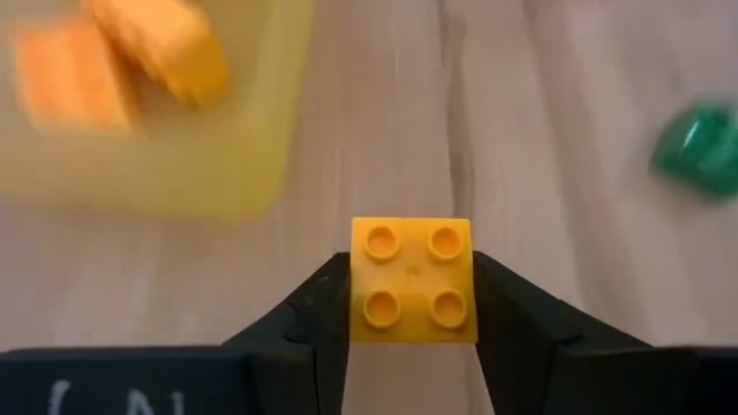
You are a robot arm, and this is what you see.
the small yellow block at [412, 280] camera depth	9.4 centimetres.
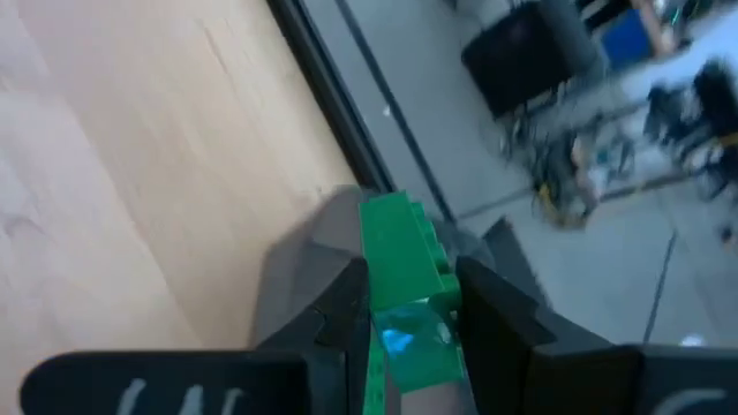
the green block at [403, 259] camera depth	9.8 centimetres.
